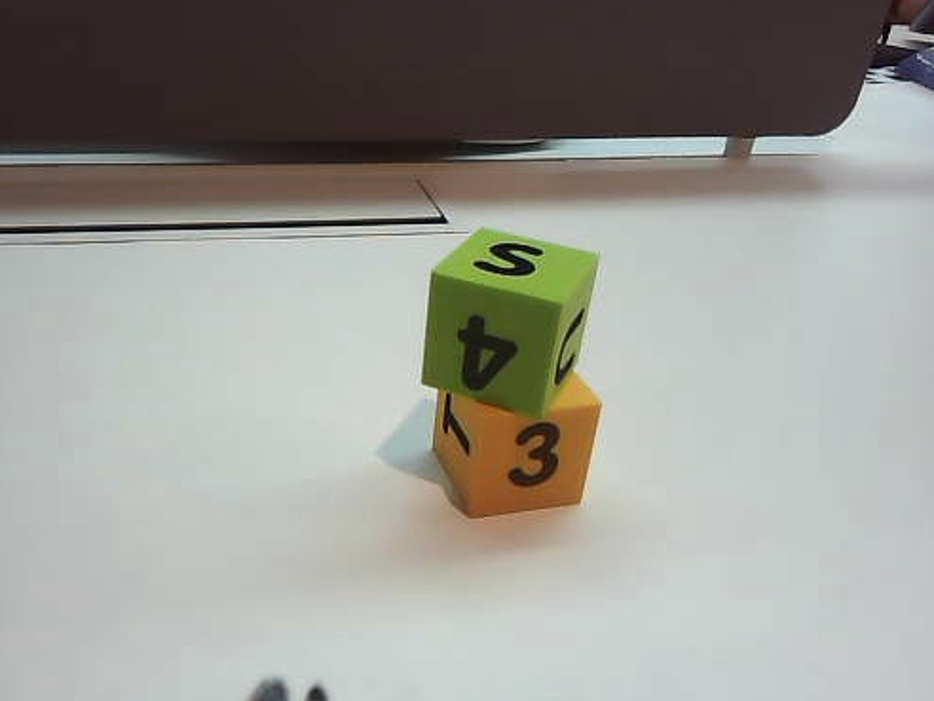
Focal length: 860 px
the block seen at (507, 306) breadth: 6 cm.
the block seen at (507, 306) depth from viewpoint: 31 cm.
